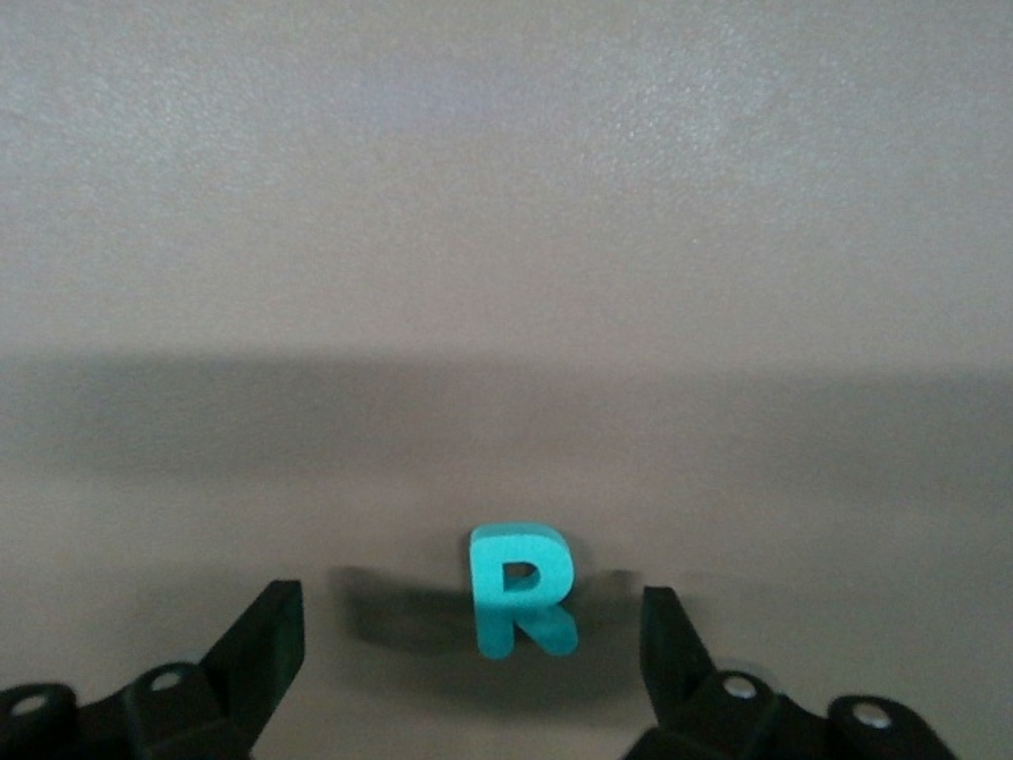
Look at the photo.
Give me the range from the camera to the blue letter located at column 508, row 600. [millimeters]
151 millimeters
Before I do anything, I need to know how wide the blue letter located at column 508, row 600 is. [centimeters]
2.4 centimeters
